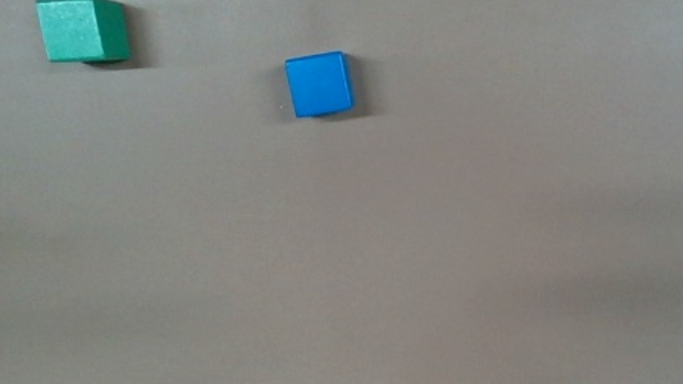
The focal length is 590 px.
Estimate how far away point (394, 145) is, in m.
0.571
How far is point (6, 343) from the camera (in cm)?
62.5
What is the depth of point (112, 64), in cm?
54.5
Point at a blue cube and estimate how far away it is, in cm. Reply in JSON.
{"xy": [320, 87], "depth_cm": 50.9}
